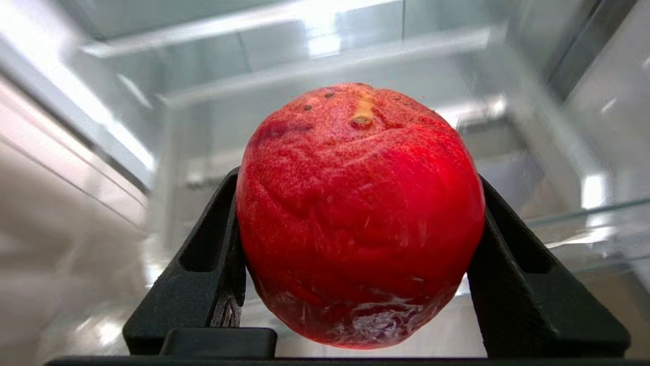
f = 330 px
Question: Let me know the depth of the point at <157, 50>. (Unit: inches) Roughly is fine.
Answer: Around 13 inches

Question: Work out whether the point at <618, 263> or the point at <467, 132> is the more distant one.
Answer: The point at <467, 132>

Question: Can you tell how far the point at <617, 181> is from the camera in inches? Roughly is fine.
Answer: Around 11 inches

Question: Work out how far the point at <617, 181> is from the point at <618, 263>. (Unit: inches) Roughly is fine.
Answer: Around 3 inches

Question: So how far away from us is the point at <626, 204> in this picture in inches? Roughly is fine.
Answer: Around 11 inches

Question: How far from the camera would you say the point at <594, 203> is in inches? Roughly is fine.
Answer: Around 12 inches

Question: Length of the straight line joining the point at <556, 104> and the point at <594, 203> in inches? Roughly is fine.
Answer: Around 4 inches

